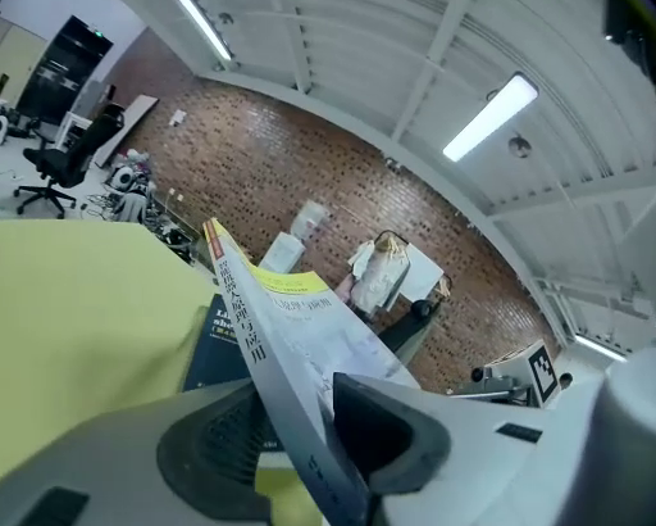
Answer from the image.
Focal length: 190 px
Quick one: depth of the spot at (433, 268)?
7.4ft
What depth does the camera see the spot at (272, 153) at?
8.8ft
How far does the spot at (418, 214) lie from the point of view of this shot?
8.9ft
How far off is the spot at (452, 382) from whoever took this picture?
8.9ft
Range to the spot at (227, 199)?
8.7ft
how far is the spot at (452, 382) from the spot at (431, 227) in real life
8.5ft
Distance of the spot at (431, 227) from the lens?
8.9ft
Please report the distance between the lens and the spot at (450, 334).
8.9ft
